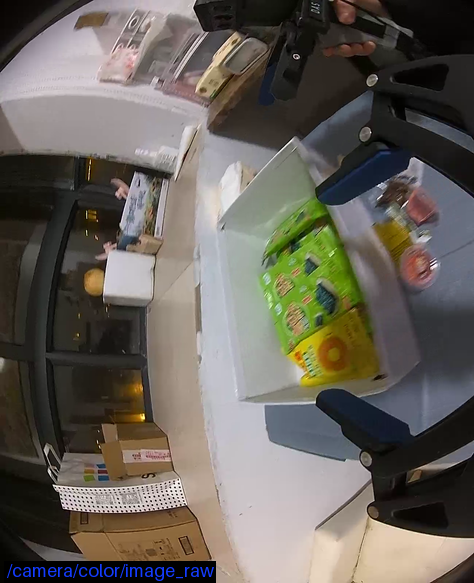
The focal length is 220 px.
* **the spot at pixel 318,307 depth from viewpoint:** 10.8 in
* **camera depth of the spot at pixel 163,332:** 22.5 in
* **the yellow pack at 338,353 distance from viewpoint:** 10.4 in
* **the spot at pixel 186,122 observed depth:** 22.4 in
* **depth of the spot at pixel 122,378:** 28.4 in
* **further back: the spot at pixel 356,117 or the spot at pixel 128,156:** the spot at pixel 128,156
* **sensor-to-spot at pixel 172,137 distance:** 24.1 in
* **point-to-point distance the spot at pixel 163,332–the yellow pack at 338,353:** 18.4 in
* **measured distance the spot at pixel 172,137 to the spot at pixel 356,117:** 24.8 in
